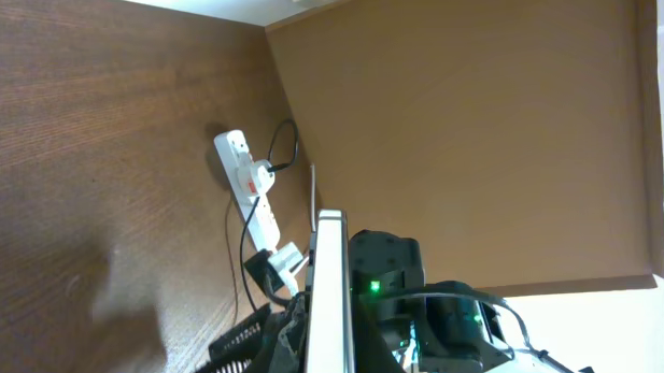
Q1. Is the spot at (325, 118) or is the spot at (188, 184) the farther one from the camera? Reply in plain English.
A1. Of the spot at (325, 118) and the spot at (188, 184), the one sitting further away is the spot at (325, 118).

Q2. Between the spot at (276, 88) and the spot at (197, 249), which is nearer the lens? Reply in plain English.
A2. Between the spot at (197, 249) and the spot at (276, 88), the one that comes first in depth is the spot at (197, 249).

Q3. What's the distance to the spot at (138, 332) from the camera position? Reply in plain English.
A3. From the lens, the spot at (138, 332) is about 33.9cm away.

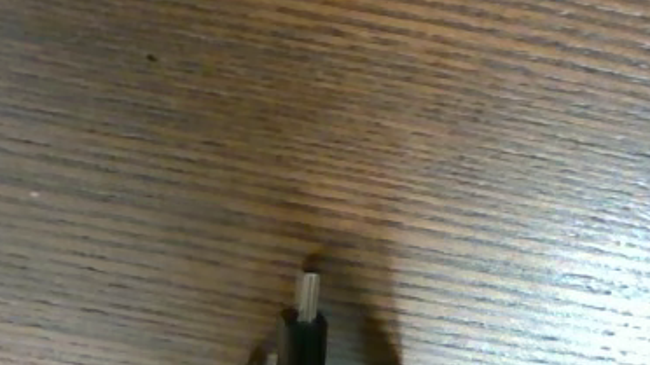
Q4. What's the distance to the spot at (301, 82) from the camera position? Reply in plain English.
A4. From the lens, the spot at (301, 82) is about 7.7cm away.

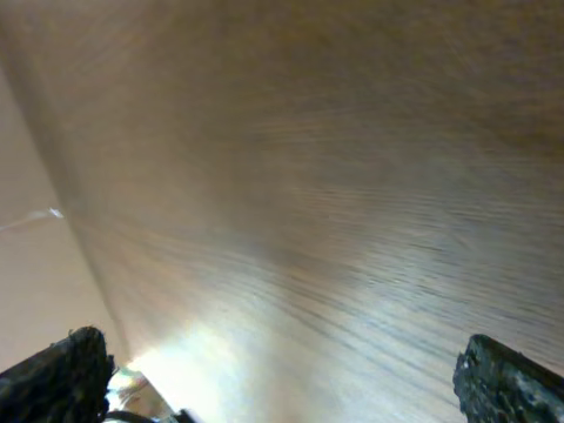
Q5. What's the distance to the spot at (132, 179) from the camera position? Reply in plain English.
A5. From the lens, the spot at (132, 179) is about 34.9cm away.

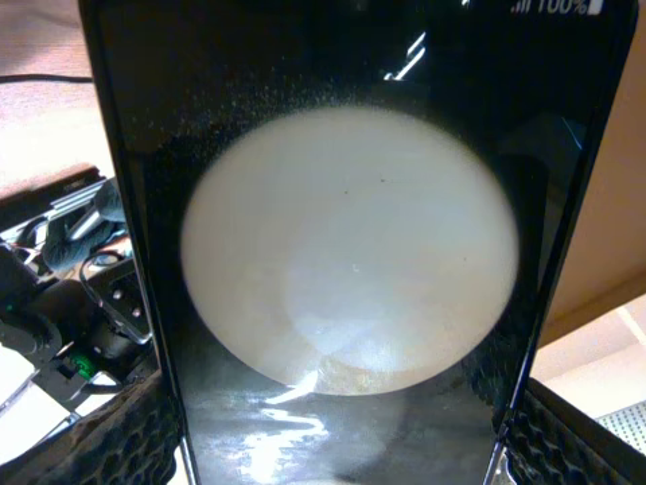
Q6. What's the distance to the spot at (610, 134) from the camera position? Reply in plain English.
A6. From the lens, the spot at (610, 134) is about 71.0cm away.

